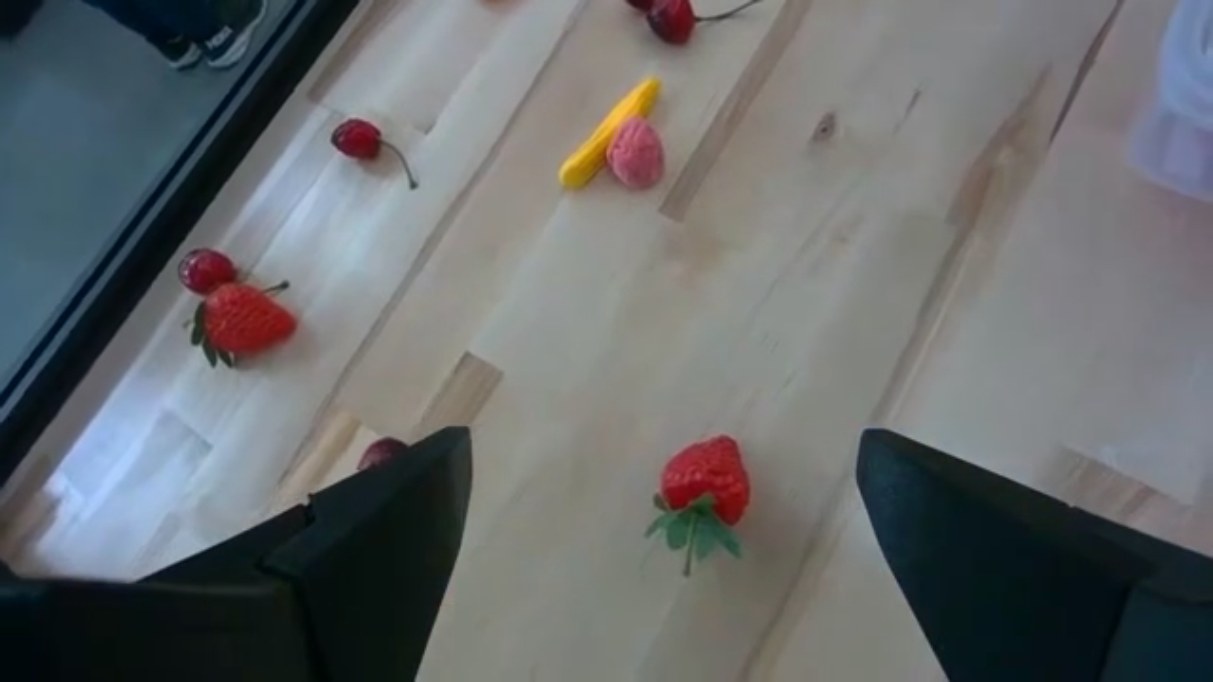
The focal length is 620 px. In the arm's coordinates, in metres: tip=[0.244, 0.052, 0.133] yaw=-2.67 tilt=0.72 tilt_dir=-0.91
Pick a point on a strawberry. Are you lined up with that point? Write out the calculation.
Strawberry: pixel (706, 482)
Going straight down, the gripper lands at: (696, 512)
Error right in the image ≈ 0.004 m
Error up in the image ≈ 0.010 m
Image right, in the arm's axes = (cos(yaw), sin(yaw)) = (cos(-2.67), sin(-2.67)) = (-0.891, -0.454)
Image up, in the arm's axes = (-sin(yaw), cos(yaw)) = (0.454, -0.891)
Move = error right × image right + error up × image up = 0.004 × (-0.891, -0.454) + 0.010 × (0.454, -0.891) = (0.001, -0.011) m
Goal = tip + move = (0.244, 0.052) + (0.001, -0.011) = (0.245, 0.041) m
Distance to move = √(0.001² + (-0.011)²) = 0.011 m
Lined up (within 0.02 m)? 0.011 < 0.02, so yes
